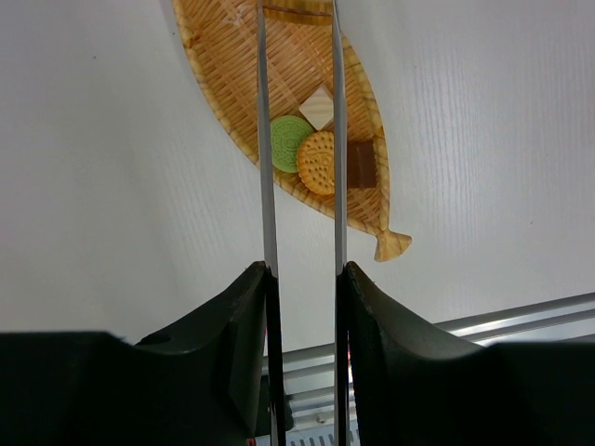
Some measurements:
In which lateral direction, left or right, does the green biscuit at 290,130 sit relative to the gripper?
Left
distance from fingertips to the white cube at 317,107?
Around 16.6cm
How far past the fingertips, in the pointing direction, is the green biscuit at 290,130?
Around 15.3cm
